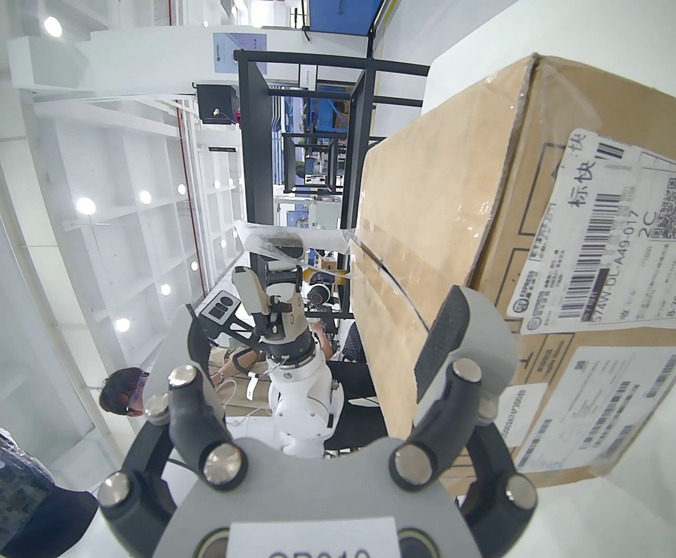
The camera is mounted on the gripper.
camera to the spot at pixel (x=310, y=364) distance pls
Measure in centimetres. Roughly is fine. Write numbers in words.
thirty-two centimetres
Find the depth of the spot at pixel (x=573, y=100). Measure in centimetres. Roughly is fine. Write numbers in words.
eight centimetres
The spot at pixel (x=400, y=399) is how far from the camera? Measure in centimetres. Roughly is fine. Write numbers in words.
eighteen centimetres
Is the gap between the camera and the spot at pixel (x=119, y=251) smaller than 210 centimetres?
nope
